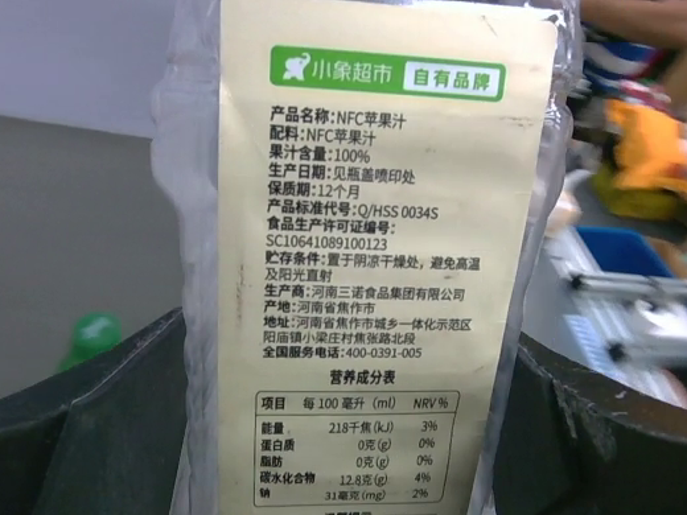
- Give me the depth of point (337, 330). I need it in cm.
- Estimated at 8.8cm.
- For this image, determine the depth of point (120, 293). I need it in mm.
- It's about 541mm away.
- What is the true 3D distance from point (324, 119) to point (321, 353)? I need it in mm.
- 39mm or so.
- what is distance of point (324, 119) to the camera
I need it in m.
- About 0.077m.
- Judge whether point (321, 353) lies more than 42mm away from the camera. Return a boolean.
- true
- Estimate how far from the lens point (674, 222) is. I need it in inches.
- It's roughly 102.9in from the lens.
